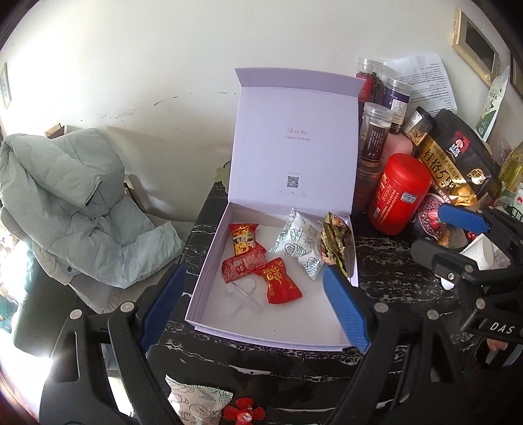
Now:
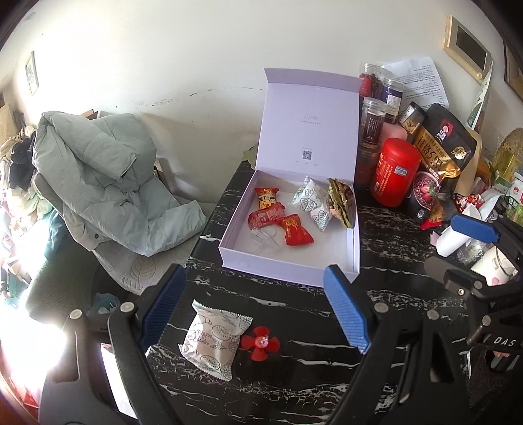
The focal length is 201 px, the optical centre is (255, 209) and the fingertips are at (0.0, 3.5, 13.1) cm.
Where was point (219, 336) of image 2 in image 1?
[199, 415]
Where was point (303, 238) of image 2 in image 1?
[289, 293]
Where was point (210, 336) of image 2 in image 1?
[189, 414]
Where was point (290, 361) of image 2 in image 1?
out of view
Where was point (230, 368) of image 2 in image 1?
out of view
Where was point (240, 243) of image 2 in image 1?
[213, 301]
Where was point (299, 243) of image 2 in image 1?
[285, 301]
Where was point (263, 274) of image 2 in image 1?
[242, 339]
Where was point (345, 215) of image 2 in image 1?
[341, 265]
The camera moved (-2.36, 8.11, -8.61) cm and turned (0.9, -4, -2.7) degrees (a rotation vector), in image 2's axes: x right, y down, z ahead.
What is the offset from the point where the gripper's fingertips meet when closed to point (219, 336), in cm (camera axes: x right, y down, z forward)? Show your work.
Match in image 1: (199, 415)
Lens distortion: too large to triangulate
Depth ≈ 22.3 cm
Right of the camera ≈ -4.7 cm
Down from the camera ≈ 16.7 cm
From the fingertips = (right, down, depth) - fingertips = (-4.7, 16.7, 22.3) - (0.0, 3.5, 13.1) = (-4.7, 13.2, 9.2) cm
Is that point where the fingertips would close? no
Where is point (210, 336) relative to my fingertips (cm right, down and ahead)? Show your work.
Match in image 1: (189, 414)
Lens distortion: too large to triangulate
Depth ≈ 22.3 cm
Right of the camera ≈ -6.0 cm
Down from the camera ≈ 16.8 cm
From the fingertips = (right, down, depth) - fingertips = (-6.0, 16.8, 22.3) - (0.0, 3.5, 13.1) = (-6.0, 13.3, 9.2) cm
Is that point where the fingertips would close? no
